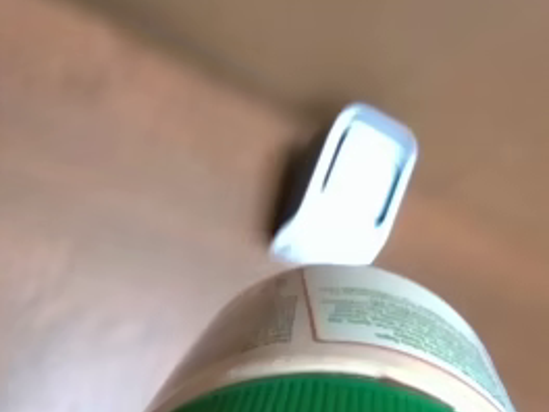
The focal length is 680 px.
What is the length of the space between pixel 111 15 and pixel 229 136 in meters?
0.146

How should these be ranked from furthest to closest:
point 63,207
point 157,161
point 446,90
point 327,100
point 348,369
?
1. point 327,100
2. point 446,90
3. point 157,161
4. point 63,207
5. point 348,369

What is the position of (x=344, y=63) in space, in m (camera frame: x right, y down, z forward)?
(0.064, -0.129, 0.633)

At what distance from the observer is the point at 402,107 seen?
0.668 metres

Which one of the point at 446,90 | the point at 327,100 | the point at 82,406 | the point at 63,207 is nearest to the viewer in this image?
the point at 82,406

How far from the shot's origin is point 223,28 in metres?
0.629

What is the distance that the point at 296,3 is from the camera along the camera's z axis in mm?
580

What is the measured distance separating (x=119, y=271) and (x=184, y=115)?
158 millimetres

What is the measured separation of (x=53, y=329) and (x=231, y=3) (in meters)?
0.311

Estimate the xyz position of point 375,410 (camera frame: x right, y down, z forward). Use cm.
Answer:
(1.1, 2.3, 7.5)

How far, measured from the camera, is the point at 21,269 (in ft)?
1.647

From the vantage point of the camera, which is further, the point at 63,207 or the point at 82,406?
the point at 63,207

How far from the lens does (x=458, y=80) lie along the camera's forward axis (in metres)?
0.615

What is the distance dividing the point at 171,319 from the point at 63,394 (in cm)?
10.4

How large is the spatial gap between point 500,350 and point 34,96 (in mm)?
519

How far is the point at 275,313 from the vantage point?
10.1 centimetres

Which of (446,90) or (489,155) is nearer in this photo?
(446,90)

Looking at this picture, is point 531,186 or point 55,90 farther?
point 531,186

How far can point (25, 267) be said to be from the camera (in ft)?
1.655

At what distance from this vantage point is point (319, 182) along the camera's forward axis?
0.577 meters

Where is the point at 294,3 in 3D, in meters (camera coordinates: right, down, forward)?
(0.016, -0.167, 0.581)

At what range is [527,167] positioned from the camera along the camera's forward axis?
0.706m

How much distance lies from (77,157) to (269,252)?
0.183 metres
